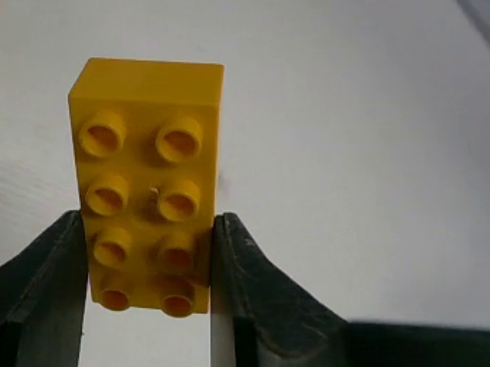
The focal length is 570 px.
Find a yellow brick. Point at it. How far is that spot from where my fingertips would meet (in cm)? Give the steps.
Where the fingertips would meet: at (142, 225), depth ~ 14.9 cm
Yellow brick: at (144, 117), depth ~ 11.6 cm
Forward = object depth - fingertip depth = 11.6 - 14.9 = -3.3 cm
Right of the fingertips ~ 0.2 cm
Down from the fingertips ~ -2.6 cm
Straight-line distance = sqrt(forward**2 + right**2 + down**2) = sqrt((-3.3)**2 + 0.2**2 + (-2.6)**2) = 4.2 cm
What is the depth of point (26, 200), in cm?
28.3
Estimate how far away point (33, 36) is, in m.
0.275
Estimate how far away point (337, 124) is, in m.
0.442
